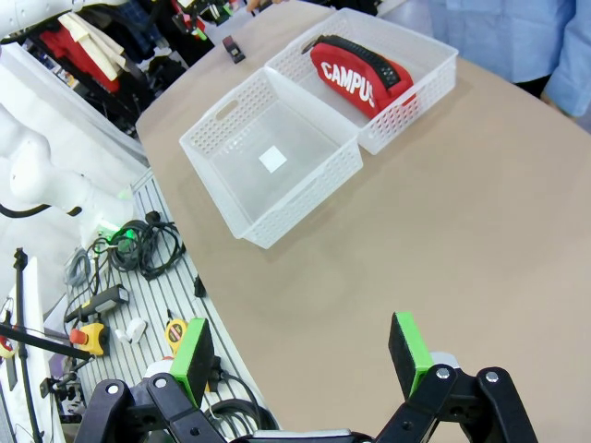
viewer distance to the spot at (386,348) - 36.8 cm
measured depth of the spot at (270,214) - 43.6 cm
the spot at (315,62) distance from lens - 56.4 cm
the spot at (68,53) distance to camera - 129.5 cm
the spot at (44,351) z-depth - 79.7 cm
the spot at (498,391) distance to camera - 7.9 cm
